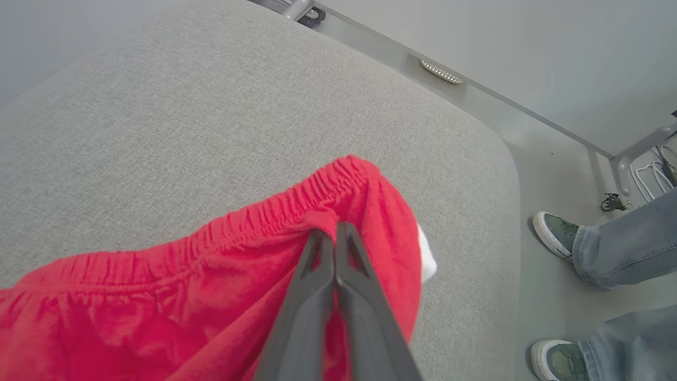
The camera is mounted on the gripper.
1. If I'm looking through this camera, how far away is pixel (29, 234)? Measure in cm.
18.8
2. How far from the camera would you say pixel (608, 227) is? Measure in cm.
68.6
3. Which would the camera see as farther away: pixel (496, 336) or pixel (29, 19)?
pixel (29, 19)
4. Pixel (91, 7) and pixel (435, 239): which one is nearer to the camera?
pixel (435, 239)
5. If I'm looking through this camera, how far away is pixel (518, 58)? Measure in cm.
84.1
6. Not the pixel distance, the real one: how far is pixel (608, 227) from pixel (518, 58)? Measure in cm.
49.2
